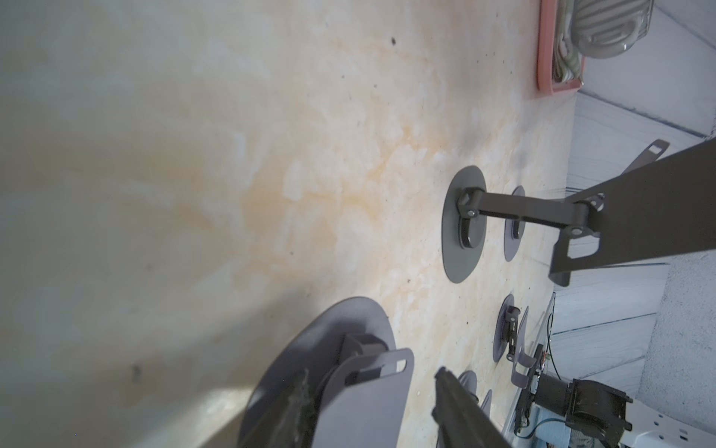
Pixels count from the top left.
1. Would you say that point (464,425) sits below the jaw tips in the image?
Yes.
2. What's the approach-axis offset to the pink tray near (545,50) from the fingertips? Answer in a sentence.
Along the gripper's pointing direction, the pink tray near (545,50) lies ahead of the fingertips by 10 in.
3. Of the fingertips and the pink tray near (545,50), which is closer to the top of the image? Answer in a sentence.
The pink tray near (545,50) is closer to the top edge than the fingertips.
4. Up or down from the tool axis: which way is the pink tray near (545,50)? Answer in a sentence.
For pointing at the pink tray near (545,50), the required vertical shift in gripper coordinates is up.
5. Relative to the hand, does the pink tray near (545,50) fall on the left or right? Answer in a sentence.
Relative to the gripper, the pink tray near (545,50) is on the right.
